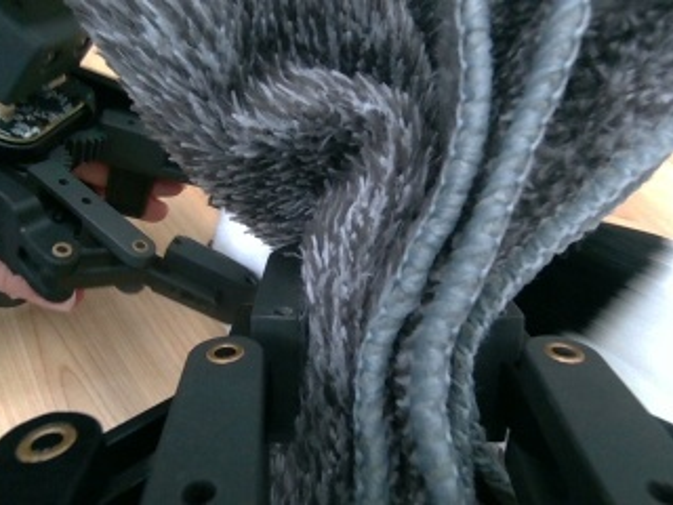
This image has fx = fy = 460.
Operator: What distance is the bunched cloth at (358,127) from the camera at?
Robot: About 7.5 centimetres.
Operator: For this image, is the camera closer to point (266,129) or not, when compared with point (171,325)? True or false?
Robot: True.
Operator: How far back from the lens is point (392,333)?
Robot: Depth: 6.7 centimetres.
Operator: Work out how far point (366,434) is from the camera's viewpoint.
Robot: It's 6.7 centimetres away.
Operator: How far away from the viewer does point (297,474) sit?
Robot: 7.7 centimetres or so.
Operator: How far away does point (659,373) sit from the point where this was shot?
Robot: The depth is 21.1 centimetres.
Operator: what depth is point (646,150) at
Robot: Depth: 6.1 centimetres.
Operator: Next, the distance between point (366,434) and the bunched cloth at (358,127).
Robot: About 4.8 centimetres apart.
